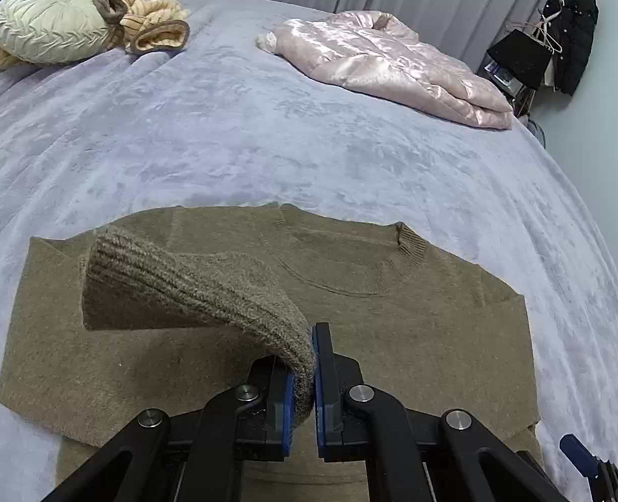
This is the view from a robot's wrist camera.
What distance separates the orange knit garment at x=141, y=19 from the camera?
46.4 centimetres
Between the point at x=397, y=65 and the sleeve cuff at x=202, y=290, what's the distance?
63.3 centimetres
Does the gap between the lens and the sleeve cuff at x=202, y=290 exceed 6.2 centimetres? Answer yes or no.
yes
